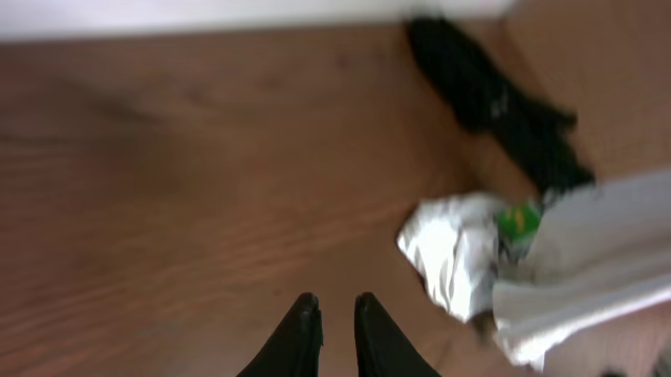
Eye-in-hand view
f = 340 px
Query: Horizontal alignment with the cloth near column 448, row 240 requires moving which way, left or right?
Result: right
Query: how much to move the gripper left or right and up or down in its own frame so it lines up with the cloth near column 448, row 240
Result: 16.1 centimeters right and 21.4 centimeters down
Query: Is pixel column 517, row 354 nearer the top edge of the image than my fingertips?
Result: no
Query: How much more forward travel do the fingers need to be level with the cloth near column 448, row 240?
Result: approx. 34.3 centimeters
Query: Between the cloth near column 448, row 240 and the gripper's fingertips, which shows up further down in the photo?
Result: the gripper's fingertips
